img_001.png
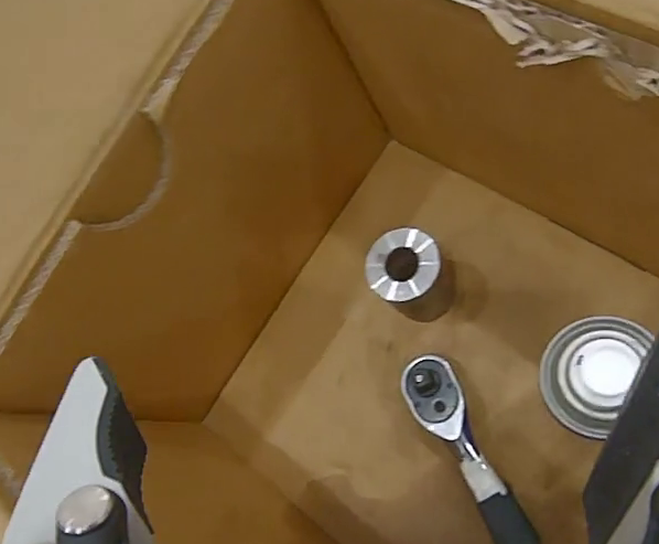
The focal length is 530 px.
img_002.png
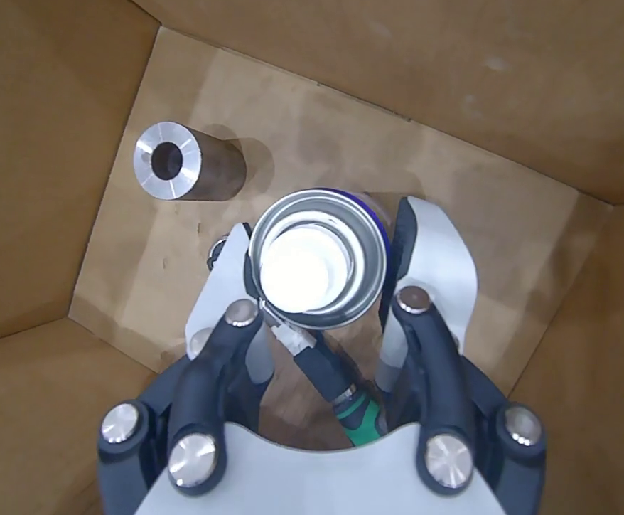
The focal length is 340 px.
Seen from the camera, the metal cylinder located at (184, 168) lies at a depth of 167 mm.
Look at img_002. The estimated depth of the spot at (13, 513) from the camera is 154 mm.
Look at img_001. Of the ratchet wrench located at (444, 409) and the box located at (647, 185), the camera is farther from the ratchet wrench.
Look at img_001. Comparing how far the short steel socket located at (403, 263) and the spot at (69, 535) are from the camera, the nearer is the spot at (69, 535).
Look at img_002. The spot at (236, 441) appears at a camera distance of 65 mm.
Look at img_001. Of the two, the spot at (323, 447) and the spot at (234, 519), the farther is the spot at (323, 447).
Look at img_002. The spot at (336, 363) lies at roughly 203 mm from the camera.
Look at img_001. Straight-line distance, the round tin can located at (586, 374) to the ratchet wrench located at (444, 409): 75 mm.
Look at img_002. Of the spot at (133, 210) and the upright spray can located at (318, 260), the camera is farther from the spot at (133, 210).
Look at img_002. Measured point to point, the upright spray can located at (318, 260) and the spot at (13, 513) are 175 mm apart.
